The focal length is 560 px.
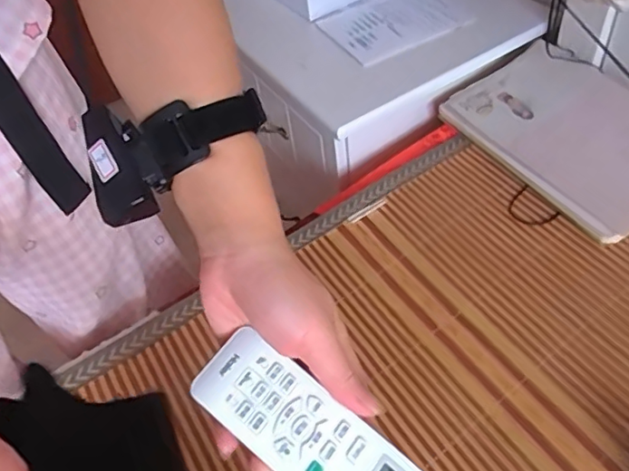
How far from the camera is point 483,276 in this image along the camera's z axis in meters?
0.560

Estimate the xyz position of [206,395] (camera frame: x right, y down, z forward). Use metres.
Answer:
(-0.056, 0.082, 0.305)

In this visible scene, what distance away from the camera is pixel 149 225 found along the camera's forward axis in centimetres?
63.9

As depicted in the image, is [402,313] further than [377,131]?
No

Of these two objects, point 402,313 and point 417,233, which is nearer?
point 402,313

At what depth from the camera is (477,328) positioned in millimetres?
523

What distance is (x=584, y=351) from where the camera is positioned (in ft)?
1.646

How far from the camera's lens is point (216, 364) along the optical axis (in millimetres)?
313

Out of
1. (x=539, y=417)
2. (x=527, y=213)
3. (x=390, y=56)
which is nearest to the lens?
(x=539, y=417)

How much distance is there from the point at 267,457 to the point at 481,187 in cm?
42.3

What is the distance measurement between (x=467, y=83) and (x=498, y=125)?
86mm

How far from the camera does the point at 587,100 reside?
0.643 meters

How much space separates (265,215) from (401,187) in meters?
0.354

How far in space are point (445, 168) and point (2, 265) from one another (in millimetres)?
459

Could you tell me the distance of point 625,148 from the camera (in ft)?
1.954

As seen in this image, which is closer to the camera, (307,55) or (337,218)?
(337,218)

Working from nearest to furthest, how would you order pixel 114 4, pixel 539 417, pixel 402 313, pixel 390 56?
1. pixel 114 4
2. pixel 539 417
3. pixel 402 313
4. pixel 390 56

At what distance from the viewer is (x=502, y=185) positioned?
61.9cm

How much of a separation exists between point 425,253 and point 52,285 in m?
0.364

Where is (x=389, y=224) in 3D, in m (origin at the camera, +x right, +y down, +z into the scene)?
(0.082, -0.014, 0.610)

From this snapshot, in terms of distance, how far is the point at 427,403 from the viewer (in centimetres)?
48.4

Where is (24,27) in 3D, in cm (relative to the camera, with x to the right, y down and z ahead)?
(-21.2, -15.3, 40.0)

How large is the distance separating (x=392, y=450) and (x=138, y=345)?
0.318m
